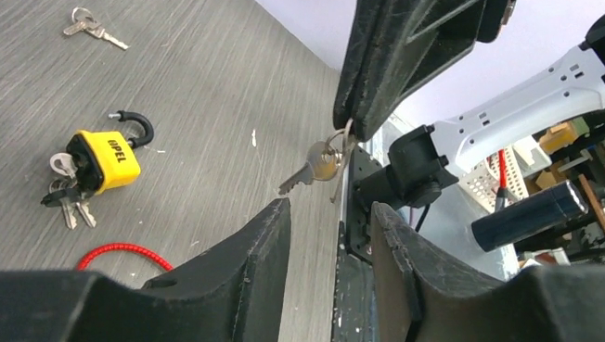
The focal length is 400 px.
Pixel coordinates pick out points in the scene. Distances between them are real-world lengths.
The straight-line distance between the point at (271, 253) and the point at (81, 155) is 10.5 inches.
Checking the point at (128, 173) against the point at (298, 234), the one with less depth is the point at (128, 173).
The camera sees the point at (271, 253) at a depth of 4.2 inches.
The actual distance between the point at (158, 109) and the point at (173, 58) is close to 3.2 inches.
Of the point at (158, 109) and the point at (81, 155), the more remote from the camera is the point at (158, 109).
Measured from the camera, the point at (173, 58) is 18.4 inches away.
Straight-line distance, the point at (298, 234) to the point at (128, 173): 8.0 inches.
